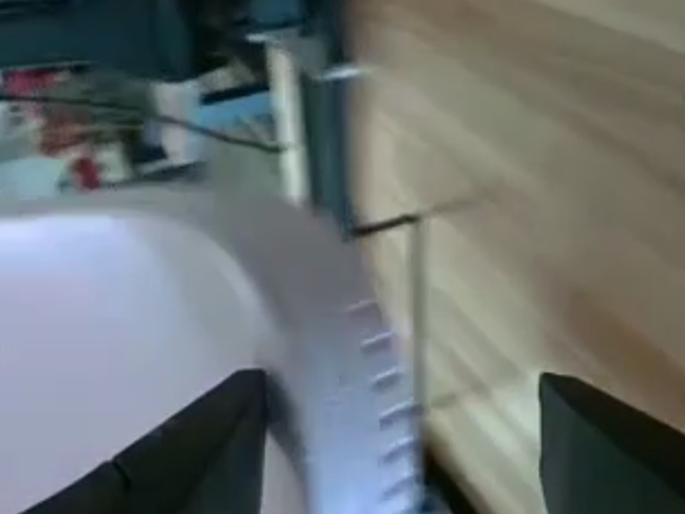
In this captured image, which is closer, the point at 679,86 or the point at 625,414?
the point at 625,414

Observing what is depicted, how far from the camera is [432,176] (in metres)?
0.493

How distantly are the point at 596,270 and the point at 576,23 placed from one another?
117mm

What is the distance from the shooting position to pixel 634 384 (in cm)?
35.2

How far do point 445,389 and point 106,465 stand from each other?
1.709 feet

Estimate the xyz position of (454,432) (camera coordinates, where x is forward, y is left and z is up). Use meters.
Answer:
(0.586, -0.091, -0.143)

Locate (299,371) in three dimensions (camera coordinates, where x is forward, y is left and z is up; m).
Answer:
(0.107, 0.006, -0.017)

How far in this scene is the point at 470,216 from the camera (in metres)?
0.458

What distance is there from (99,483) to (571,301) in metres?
0.346

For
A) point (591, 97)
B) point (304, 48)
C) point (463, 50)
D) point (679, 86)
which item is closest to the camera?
point (679, 86)

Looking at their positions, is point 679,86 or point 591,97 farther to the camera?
point 591,97

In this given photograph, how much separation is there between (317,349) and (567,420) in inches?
1.49

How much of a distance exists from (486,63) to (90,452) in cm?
30.7

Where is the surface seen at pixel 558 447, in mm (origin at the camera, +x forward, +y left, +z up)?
(92, -28, -25)

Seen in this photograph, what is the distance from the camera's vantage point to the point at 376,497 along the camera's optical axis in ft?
0.383

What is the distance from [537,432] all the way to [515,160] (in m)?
0.177

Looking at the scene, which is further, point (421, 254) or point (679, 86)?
point (421, 254)

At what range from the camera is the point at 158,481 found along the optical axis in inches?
2.66

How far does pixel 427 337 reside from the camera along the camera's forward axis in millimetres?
579

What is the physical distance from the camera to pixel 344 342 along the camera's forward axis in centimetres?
11.3

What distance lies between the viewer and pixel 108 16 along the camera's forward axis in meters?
0.503

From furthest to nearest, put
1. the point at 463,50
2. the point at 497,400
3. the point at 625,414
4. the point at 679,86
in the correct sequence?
the point at 497,400 > the point at 463,50 > the point at 679,86 > the point at 625,414

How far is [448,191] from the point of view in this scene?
1.569ft
